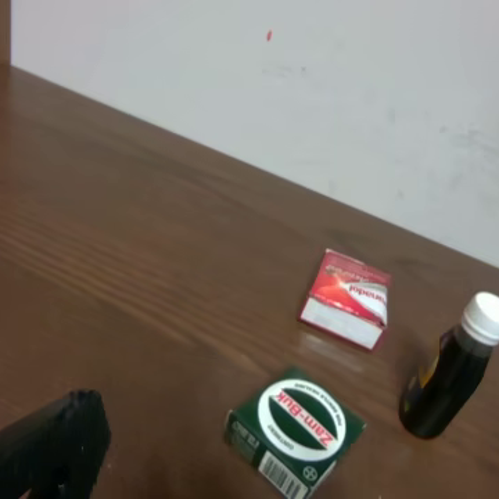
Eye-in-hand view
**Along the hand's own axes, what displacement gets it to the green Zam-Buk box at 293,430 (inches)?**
left by 0.4 inches; down by 5.2 inches; forward by 4.5 inches

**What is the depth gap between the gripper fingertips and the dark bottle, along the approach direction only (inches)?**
6.3 inches

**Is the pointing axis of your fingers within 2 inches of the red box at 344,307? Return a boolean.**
false

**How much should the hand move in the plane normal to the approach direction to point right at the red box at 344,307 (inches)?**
right by 1.1 inches; down by 5.1 inches

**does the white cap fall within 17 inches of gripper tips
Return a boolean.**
true

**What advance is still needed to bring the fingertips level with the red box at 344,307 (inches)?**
9.4 inches

